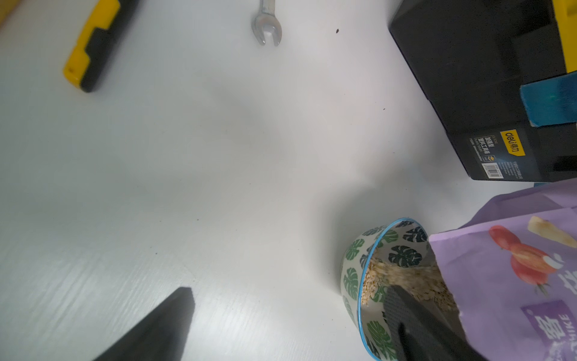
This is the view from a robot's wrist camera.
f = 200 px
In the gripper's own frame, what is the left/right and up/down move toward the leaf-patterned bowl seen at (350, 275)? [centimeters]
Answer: Go 5.8 cm right and 6.9 cm down.
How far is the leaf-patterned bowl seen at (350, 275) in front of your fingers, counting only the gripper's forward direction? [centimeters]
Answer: I'd say 6.5 cm.
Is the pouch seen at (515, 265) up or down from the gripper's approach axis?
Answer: The gripper should go down.
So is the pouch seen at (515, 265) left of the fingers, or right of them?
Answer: Pretty sure it's right.
